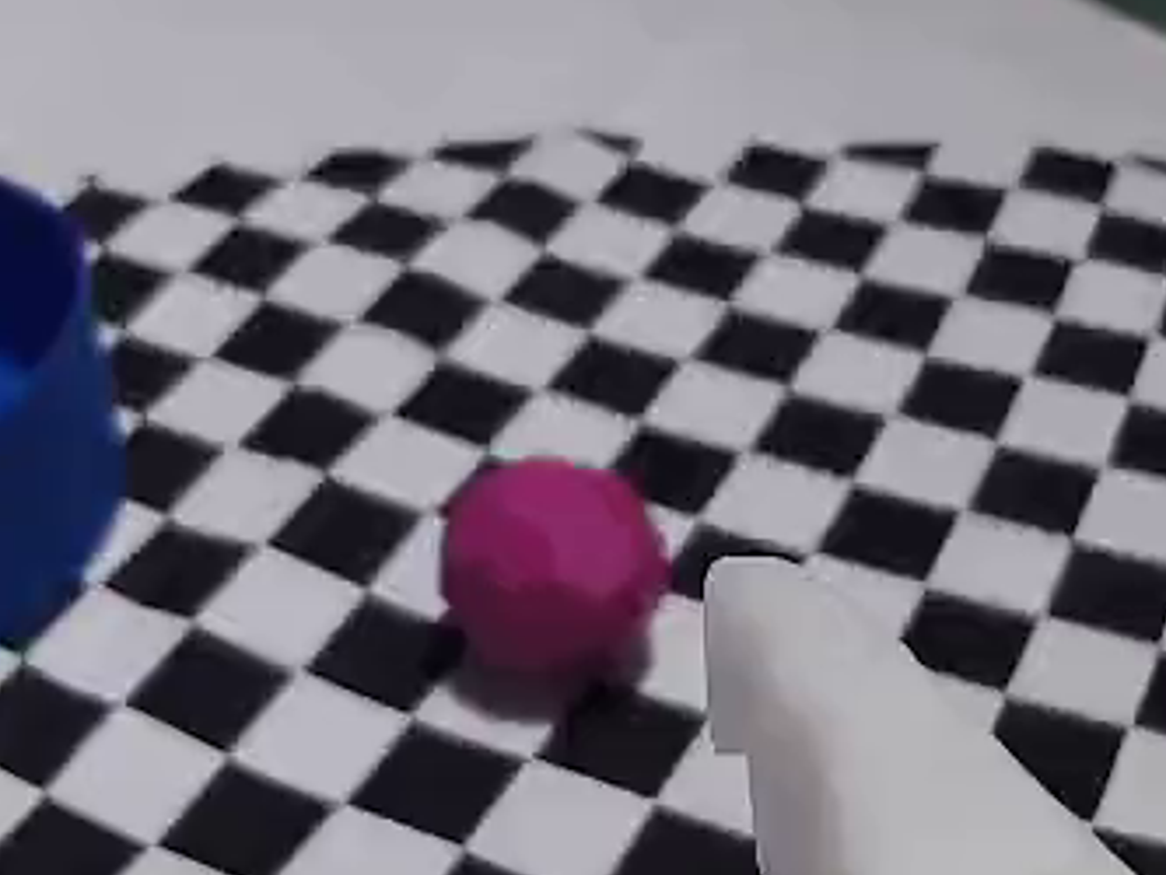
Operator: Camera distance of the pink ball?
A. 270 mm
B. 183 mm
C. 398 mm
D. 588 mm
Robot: A. 270 mm
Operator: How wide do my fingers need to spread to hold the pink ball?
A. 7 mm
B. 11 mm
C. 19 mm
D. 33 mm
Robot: D. 33 mm
